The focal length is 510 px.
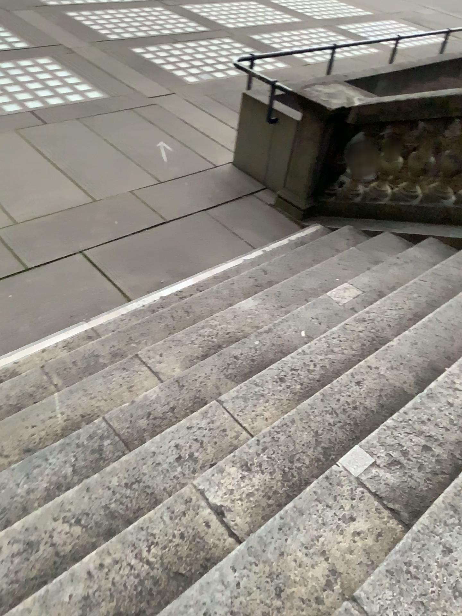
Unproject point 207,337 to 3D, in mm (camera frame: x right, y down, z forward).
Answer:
(-138, 211, 3031)

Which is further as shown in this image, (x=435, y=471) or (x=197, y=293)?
(x=197, y=293)

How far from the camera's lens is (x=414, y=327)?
2.62m

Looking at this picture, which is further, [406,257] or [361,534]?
[406,257]

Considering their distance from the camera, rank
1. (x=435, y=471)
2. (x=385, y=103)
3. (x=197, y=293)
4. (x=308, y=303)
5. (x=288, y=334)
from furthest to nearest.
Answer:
(x=385, y=103) > (x=197, y=293) > (x=308, y=303) > (x=288, y=334) > (x=435, y=471)

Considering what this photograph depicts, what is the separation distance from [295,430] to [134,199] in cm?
337

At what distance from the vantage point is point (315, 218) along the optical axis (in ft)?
15.8

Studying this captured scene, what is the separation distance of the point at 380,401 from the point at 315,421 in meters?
0.33

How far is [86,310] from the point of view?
364 cm

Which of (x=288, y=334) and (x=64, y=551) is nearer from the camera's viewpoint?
(x=64, y=551)

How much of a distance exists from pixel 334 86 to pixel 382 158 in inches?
32.1

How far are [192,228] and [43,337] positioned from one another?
1809 mm

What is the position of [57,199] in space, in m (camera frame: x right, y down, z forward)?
(-1.58, -0.93, 4.67)

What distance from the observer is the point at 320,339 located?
275 cm

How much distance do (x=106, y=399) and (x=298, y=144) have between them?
3.13 metres

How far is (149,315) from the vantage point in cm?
343

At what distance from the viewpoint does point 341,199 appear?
4785 mm

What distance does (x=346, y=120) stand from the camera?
4.38 meters

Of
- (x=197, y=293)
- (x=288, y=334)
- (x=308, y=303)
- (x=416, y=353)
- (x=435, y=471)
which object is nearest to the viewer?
(x=435, y=471)

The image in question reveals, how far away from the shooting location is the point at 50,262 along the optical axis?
4.03 m

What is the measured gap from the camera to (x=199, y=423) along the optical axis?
2203 mm

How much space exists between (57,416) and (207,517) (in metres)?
1.08

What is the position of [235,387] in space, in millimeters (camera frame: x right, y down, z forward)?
(28, 416, 2467)
